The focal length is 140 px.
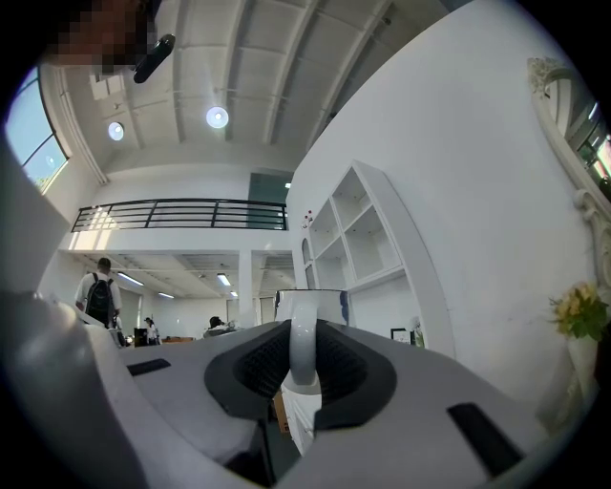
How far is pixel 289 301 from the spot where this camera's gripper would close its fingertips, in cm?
1.8

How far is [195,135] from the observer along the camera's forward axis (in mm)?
3158

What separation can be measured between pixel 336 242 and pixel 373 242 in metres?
0.248

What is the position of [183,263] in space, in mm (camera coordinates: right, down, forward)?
(-2852, 350, 2775)

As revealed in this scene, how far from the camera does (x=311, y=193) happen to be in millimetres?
1977

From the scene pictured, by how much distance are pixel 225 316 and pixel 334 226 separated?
7.568 metres

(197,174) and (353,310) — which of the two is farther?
(197,174)

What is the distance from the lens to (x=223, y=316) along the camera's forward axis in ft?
20.759

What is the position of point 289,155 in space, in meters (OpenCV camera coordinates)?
(-0.575, -3.255, 4.541)

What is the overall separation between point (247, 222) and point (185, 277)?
3063 millimetres

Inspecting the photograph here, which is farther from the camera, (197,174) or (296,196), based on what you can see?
(197,174)

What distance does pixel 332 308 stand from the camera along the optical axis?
0.118 metres

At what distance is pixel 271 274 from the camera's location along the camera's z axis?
467.0 cm

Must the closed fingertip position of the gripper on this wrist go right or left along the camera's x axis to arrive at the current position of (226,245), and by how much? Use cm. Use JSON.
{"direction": "left", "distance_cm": 142.4}

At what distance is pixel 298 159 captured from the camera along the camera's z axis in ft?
15.001

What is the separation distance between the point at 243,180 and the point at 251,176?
1.634ft

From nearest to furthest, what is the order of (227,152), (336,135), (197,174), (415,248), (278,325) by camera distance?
(278,325)
(415,248)
(336,135)
(197,174)
(227,152)

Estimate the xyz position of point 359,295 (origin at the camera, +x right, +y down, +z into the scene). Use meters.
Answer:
(0.409, 0.365, 1.046)

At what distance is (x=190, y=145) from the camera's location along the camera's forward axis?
11.014 ft

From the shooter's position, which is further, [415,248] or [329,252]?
[329,252]

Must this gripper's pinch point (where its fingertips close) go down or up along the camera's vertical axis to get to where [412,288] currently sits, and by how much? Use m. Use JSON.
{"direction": "down", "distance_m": 0.094}

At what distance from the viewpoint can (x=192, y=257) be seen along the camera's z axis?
291.3 cm

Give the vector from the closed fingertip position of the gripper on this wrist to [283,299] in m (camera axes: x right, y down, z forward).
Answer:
(-0.014, -0.007, 0.019)

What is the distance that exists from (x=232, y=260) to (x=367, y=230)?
11.024ft

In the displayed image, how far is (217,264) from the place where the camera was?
3403mm

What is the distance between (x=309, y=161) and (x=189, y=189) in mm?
3122

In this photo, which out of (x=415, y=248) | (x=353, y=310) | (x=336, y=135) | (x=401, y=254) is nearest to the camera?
(x=401, y=254)
